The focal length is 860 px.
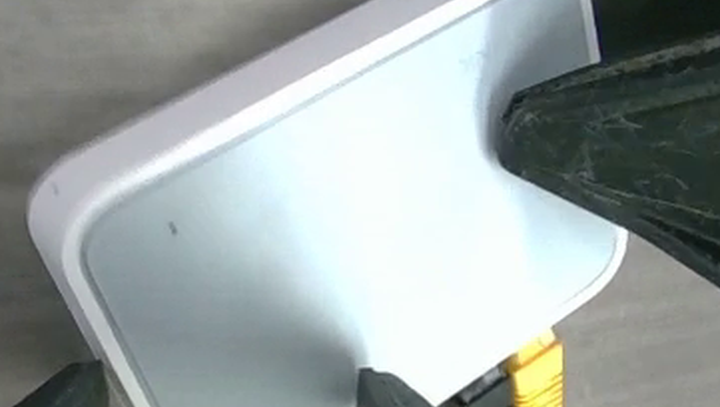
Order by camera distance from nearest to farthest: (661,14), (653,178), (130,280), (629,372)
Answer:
(130,280)
(653,178)
(661,14)
(629,372)

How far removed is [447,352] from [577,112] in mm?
50

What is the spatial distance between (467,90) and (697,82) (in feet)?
0.12

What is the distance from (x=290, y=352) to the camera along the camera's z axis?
0.14 m

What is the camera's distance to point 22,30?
12.9 cm

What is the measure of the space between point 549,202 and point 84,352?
0.09m

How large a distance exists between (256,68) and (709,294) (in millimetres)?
158

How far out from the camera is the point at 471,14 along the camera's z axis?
14.8 centimetres

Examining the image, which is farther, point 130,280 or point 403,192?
point 403,192

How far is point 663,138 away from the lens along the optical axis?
0.14 metres

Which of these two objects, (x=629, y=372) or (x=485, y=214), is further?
(x=629, y=372)

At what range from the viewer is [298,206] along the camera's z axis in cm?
13.7

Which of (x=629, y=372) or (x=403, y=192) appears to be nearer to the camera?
(x=403, y=192)

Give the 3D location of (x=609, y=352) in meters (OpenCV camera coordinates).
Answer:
(0.063, 0.038, 0.227)

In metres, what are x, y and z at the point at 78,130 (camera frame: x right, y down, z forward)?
(-0.046, -0.012, 0.137)

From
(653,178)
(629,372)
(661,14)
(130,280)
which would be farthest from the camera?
(629,372)

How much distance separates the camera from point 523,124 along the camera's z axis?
148 mm

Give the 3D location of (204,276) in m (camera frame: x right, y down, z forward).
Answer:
(-0.024, 0.011, 0.130)

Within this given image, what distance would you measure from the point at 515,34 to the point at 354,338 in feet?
0.19

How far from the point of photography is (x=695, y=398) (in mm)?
254

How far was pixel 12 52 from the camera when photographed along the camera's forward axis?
5.07 inches

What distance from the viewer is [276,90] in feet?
0.43

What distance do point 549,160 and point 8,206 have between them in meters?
0.09
